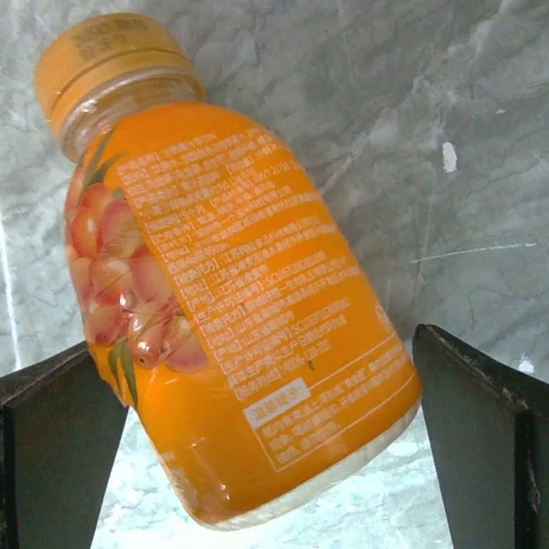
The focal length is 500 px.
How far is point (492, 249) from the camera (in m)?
0.144
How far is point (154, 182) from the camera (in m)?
0.103
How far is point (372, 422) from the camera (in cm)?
9.6
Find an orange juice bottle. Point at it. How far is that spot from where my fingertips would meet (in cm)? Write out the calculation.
Where the fingertips would meet: at (276, 335), depth ≈ 14.9 cm
Orange juice bottle: at (248, 349), depth ≈ 9.4 cm
Ahead = object depth − fingertip depth = 9.4 − 14.9 = -5.5 cm
Right of the fingertips ≈ -0.3 cm
Down from the fingertips ≈ -0.4 cm
Distance = √(ahead² + right² + down²) = √((-5.5)² + (-0.3)² + (-0.4)²) = 5.5 cm
